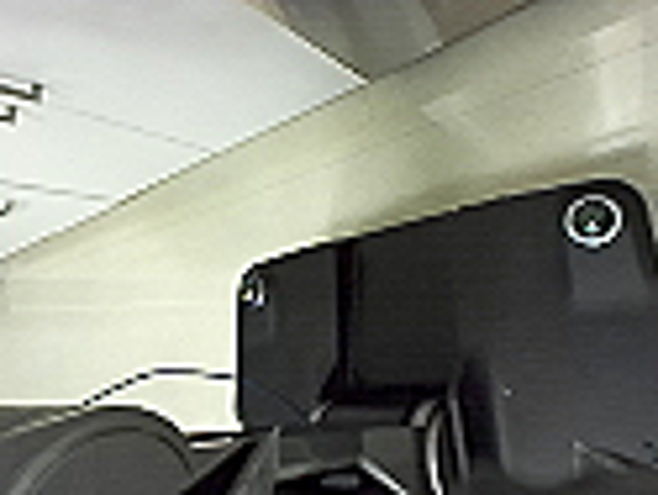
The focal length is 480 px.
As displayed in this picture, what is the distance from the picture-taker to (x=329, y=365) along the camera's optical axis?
0.70 m

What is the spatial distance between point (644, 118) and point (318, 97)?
0.58 m

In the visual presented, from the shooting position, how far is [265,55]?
0.83m

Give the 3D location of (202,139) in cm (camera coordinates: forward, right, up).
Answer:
(113.3, -29.5, 25.4)

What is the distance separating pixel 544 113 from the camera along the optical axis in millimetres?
806

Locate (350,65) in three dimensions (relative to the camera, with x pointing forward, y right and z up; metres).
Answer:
(0.871, 0.039, 0.334)

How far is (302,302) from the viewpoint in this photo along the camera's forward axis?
0.76 metres

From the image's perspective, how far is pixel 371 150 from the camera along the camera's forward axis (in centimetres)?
102.5

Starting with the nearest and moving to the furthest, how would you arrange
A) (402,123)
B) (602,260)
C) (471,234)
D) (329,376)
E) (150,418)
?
(150,418)
(602,260)
(471,234)
(329,376)
(402,123)

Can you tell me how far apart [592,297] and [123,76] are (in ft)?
2.71

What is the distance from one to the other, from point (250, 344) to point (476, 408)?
41.5 cm

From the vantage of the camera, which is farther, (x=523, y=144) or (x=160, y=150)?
(x=160, y=150)

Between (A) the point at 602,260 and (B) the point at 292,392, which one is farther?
(B) the point at 292,392

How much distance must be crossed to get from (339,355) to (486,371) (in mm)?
228

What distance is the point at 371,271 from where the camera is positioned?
29.06 inches

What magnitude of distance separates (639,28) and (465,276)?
524 millimetres

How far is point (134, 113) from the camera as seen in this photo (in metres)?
0.98

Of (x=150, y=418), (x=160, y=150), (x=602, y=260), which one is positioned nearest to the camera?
(x=150, y=418)

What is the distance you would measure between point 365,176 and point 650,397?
690 mm

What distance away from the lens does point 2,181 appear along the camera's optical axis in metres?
1.26

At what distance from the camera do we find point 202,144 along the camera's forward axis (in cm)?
116.0

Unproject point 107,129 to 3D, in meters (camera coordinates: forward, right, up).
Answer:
(1.036, -0.470, 0.253)

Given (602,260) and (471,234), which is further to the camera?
(471,234)
